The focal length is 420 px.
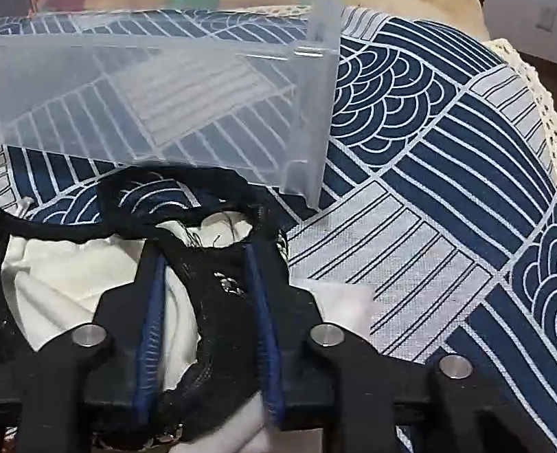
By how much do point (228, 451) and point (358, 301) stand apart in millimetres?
56

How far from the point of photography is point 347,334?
8.4 centimetres

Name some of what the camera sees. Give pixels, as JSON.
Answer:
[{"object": "empty bin", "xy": [104, 27]}]

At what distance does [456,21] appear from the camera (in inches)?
22.27

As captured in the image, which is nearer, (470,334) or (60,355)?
(60,355)

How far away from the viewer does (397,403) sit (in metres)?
0.072

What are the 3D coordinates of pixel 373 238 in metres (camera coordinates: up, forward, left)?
(-0.005, 0.170, -0.039)

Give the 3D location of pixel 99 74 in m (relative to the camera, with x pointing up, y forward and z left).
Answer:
(0.055, 0.138, 0.065)

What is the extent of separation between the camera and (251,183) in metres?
0.182

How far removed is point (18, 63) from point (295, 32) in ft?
0.582

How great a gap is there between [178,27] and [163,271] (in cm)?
21.8

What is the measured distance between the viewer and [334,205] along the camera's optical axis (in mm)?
179

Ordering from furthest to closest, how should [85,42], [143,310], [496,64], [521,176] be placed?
1. [496,64]
2. [521,176]
3. [85,42]
4. [143,310]

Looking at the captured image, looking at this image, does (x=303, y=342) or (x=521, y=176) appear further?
(x=521, y=176)

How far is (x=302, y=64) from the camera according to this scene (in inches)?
4.81

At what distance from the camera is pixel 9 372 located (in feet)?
0.218

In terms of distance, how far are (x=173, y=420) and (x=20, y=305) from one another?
0.065 m

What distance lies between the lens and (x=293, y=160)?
16.2cm
